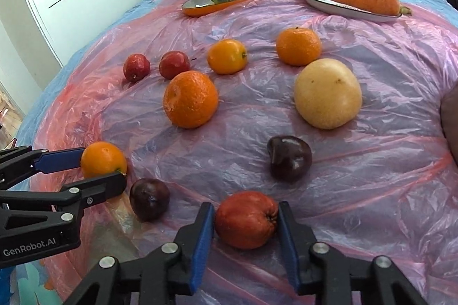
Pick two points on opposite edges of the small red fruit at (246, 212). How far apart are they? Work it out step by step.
Real span: about 3.1 cm
Opposite edges: (244, 250), (248, 190)
Span in the image = sqrt((248 - 244)^2 + (250 - 190)^2) = 60 px
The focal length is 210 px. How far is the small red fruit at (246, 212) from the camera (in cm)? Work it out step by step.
Distance = focal length * real span / span in the image = 210 * 3.1 / 60 = 10.8 cm
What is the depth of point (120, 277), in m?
0.06
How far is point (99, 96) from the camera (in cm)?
20.0
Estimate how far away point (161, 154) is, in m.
0.15
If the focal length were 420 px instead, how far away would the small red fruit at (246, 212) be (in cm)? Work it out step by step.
Distance = focal length * real span / span in the image = 420 * 3.1 / 60 = 21.7 cm
